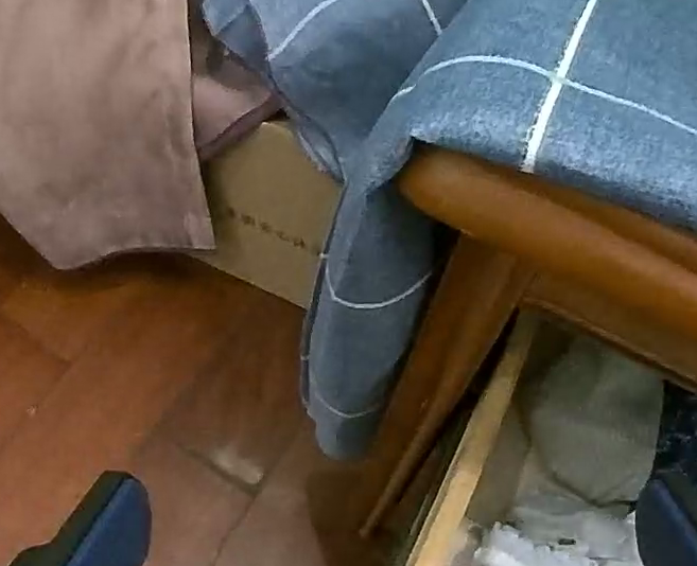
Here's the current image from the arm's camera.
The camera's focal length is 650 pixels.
Q1. The spot at (14, 149) vs the spot at (370, 35): is the first one nearer the camera?
[1] Yes
[2] No
A1. 2

Q2. I want to know how far the spot at (265, 326) is from the camera.
[1] 672 millimetres
[2] 431 millimetres
A2. 1

Q3. what depth is the spot at (195, 443) at
[1] 916 millimetres
[2] 249 millimetres
[3] 385 millimetres
[4] 594 millimetres
A3. 4

Q4. The spot at (14, 149) to the spot at (31, 491), how far?
[1] 313 millimetres
[2] 208 millimetres
[3] 138 millimetres
A4. 1

Q5. Could you figure out which of the spot at (462, 99) and the spot at (123, 315) is farther away?
[1] the spot at (123, 315)
[2] the spot at (462, 99)
A5. 1

